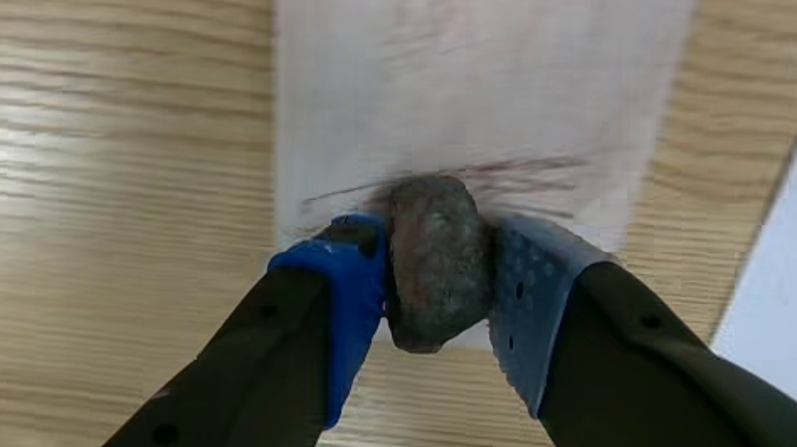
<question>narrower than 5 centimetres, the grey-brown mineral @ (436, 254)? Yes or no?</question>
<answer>Yes.</answer>
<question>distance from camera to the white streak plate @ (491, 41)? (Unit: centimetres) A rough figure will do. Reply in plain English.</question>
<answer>The white streak plate @ (491, 41) appears at a camera distance of 10 centimetres.</answer>
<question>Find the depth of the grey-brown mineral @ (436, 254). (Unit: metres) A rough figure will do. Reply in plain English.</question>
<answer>The grey-brown mineral @ (436, 254) sits 0.13 metres from the camera.</answer>
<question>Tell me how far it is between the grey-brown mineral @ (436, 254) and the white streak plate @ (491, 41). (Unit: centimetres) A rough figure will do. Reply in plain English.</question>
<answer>The distance separating the grey-brown mineral @ (436, 254) and the white streak plate @ (491, 41) is roughly 4 centimetres.</answer>
